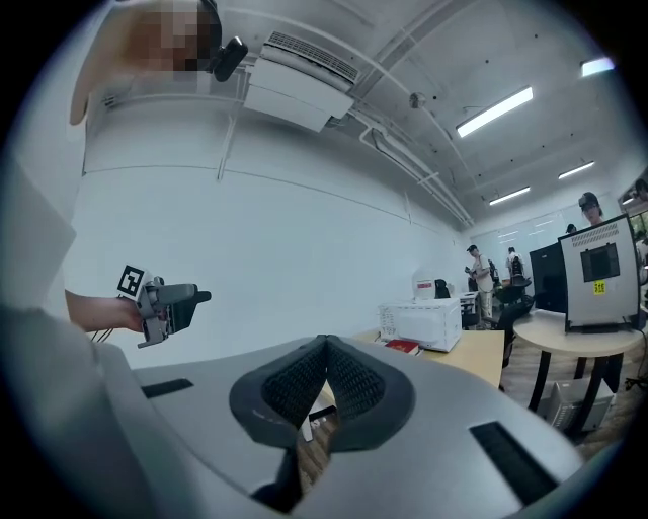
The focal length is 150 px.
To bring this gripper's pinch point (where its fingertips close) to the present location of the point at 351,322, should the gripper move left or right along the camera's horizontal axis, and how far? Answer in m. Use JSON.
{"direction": "right", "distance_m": 0.244}

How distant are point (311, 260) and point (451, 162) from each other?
418.1 centimetres

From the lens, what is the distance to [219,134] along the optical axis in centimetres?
101.7

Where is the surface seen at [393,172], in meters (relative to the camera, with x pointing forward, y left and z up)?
(2.484, -1.236, 1.597)

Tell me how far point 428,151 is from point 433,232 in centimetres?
179.5

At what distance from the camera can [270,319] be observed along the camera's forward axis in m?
1.021

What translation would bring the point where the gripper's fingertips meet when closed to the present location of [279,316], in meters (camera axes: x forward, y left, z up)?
(0.952, 0.336, -0.372)

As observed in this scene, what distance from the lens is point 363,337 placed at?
1.102 metres

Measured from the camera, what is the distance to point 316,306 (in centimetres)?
122.2

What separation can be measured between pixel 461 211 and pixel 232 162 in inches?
193.15

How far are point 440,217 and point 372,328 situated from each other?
375.4 cm

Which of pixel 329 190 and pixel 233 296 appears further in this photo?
pixel 329 190

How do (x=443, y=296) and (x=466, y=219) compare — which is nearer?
(x=443, y=296)

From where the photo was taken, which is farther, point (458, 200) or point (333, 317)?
point (458, 200)

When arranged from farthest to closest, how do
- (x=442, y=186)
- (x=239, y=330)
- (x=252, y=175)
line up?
(x=442, y=186) > (x=252, y=175) > (x=239, y=330)

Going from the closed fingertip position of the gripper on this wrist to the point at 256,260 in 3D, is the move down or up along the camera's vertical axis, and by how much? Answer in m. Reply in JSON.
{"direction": "up", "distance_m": 0.046}

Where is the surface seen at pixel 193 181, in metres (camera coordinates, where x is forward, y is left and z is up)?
(0.887, 1.027, 0.597)

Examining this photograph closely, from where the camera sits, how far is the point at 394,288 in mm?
1787

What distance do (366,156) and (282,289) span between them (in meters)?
2.330

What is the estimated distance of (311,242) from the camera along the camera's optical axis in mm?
1321

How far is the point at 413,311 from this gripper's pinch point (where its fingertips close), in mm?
865

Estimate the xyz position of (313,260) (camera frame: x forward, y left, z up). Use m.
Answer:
(1.297, 0.113, -0.009)

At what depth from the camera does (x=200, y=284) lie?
833mm

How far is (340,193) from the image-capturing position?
1637 mm

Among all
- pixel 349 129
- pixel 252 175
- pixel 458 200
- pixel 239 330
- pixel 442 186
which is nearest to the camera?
pixel 239 330

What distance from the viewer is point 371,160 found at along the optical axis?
7.143ft

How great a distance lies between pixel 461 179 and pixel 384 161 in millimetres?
2923
